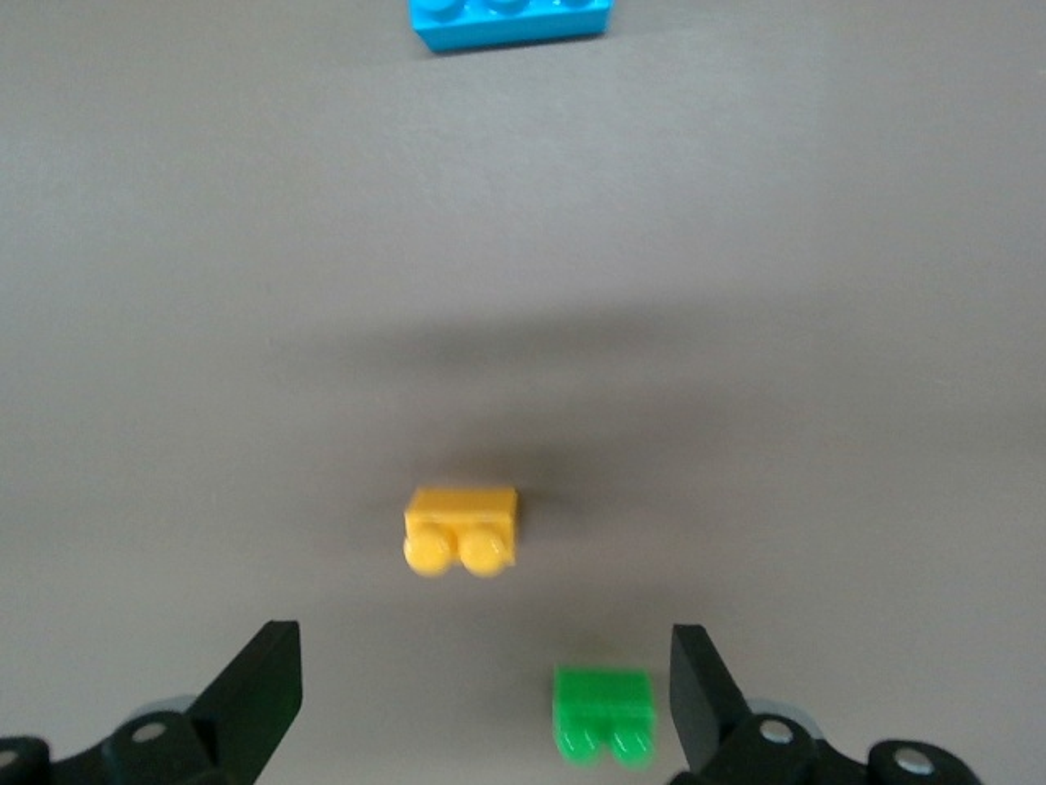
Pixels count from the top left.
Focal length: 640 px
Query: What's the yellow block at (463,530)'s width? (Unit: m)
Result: 0.065
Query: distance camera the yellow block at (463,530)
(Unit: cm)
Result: 36.4
